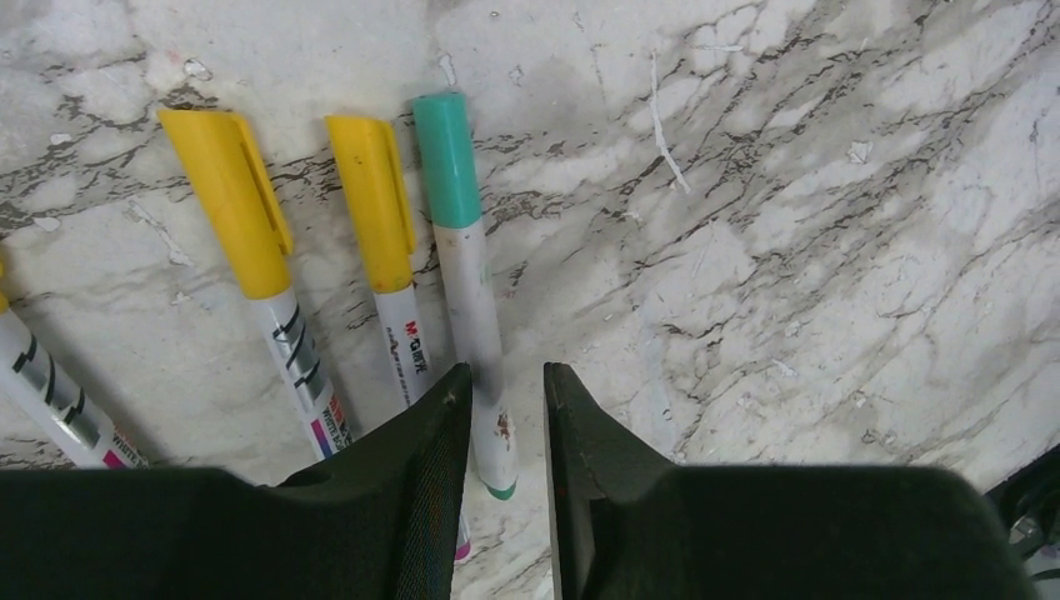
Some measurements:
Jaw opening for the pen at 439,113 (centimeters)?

About 1.2 centimeters.

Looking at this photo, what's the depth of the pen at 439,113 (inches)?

It's about 4.8 inches away.

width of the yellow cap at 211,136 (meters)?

The yellow cap at 211,136: about 0.014 meters.

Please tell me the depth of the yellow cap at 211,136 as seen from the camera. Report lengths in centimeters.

Close to 10.7 centimeters.

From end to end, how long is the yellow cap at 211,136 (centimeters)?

Probably 4.0 centimeters.

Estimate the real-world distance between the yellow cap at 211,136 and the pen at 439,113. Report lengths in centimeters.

Approximately 4.7 centimeters.

